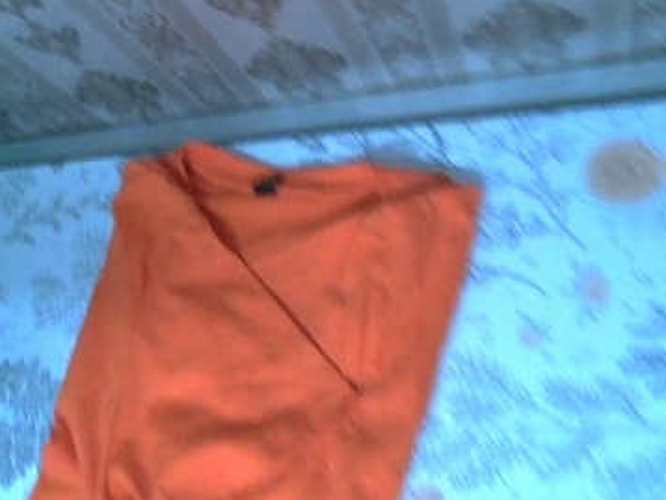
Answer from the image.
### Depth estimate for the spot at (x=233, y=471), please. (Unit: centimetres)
~41.4 centimetres

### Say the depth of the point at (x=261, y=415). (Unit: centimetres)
~42.2 centimetres

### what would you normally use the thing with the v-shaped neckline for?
wearing on your upper body

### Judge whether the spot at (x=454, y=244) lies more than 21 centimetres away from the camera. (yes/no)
yes

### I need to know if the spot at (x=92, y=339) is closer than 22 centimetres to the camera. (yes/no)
no

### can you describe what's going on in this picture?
an orange v-neck top is laid out on a pale blue patterned surface, with its lower part running out of the frame. behind it, along the top of the view, there's a greyish patterned area with a plain bluish band below it. the image is a bit blurry and has a strong blue tint.

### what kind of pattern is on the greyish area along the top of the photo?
it has darker leafy or floral-looking clusters with pale diagonal stripes.

